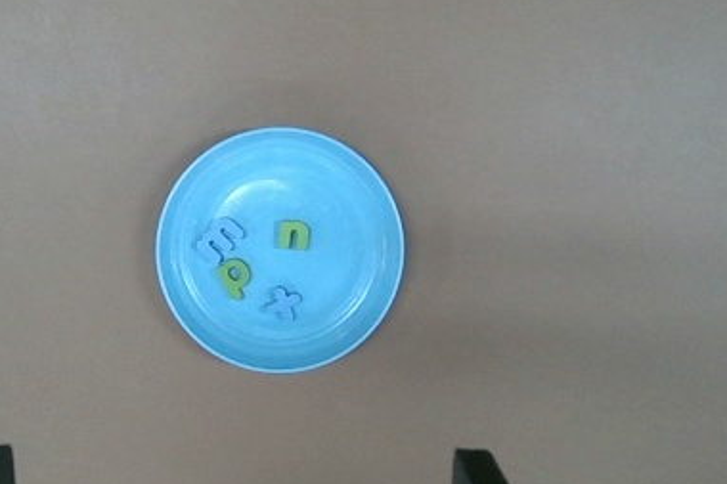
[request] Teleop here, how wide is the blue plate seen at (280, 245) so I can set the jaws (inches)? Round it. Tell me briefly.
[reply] To fit around the blue plate seen at (280, 245), the fingers should spread 8 in.
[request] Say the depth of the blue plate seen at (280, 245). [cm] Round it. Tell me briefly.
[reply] The blue plate seen at (280, 245) lies at roughly 62 cm from the camera.
